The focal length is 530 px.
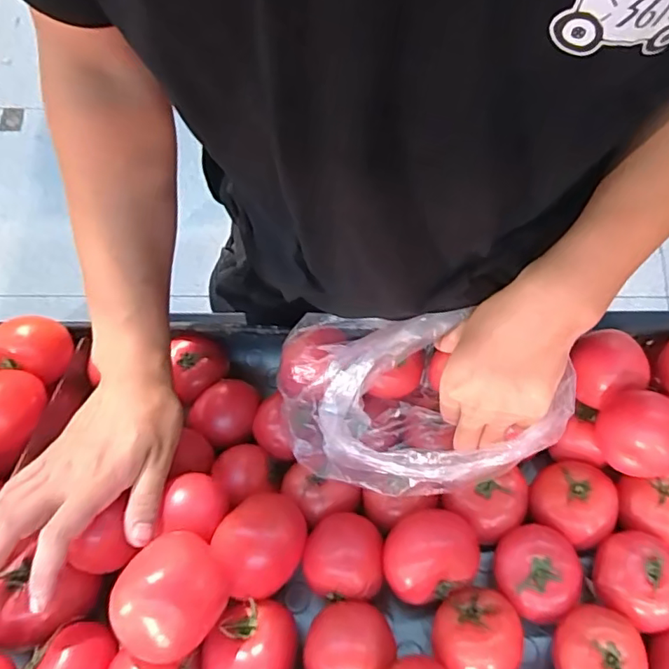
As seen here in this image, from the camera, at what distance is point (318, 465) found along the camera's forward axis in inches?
18.61

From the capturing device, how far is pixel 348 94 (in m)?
0.232

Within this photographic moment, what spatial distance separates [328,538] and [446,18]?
0.376 meters

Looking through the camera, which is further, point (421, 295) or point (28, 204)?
point (28, 204)

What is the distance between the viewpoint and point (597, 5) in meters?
0.189

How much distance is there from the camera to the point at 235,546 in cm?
43.4

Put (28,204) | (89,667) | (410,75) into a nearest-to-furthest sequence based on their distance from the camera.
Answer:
(410,75)
(89,667)
(28,204)

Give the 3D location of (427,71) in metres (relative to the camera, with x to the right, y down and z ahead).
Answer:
(0.041, -0.116, 0.220)

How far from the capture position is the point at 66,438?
45.5 cm

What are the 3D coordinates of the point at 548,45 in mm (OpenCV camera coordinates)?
(95, -128, 213)

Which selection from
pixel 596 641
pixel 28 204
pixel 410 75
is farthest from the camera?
pixel 28 204

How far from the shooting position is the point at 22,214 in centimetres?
166.2

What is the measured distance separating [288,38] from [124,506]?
355 millimetres

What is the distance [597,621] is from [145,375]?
1.266 feet

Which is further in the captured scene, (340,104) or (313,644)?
(313,644)

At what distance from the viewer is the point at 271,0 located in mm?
208

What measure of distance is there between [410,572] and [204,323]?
0.993 feet

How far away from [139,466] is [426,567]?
0.226 meters

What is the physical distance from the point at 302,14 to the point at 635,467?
406mm

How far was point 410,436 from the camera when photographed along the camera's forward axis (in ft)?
1.605

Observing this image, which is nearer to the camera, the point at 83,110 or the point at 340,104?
the point at 340,104

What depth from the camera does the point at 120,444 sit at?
0.434 meters

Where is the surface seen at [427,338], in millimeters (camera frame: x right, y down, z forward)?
(82, 2, 447)
